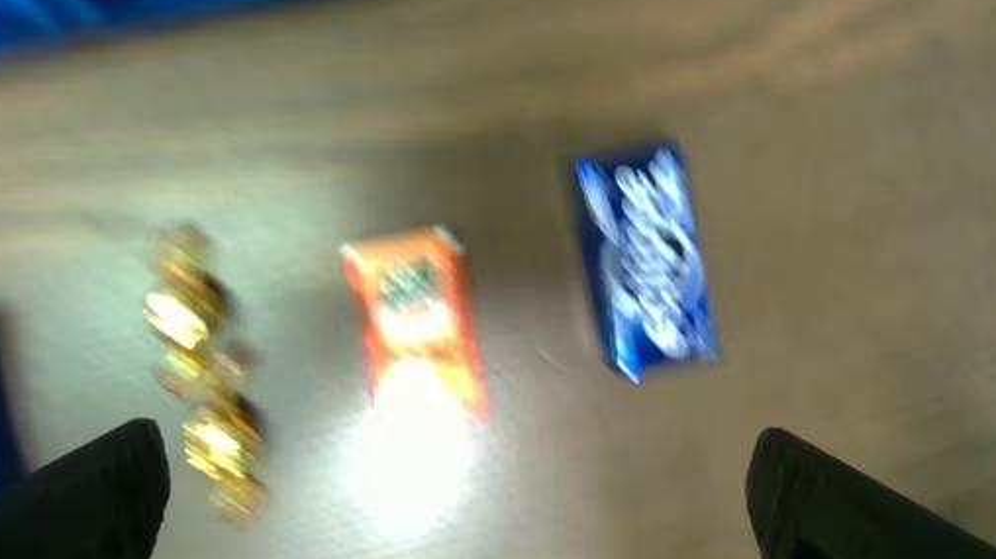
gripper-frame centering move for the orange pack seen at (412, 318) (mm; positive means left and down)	17, 48
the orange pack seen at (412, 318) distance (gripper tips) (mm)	119
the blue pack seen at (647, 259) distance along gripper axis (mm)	117
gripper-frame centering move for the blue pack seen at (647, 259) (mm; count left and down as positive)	-60, 28
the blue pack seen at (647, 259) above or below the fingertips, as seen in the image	above
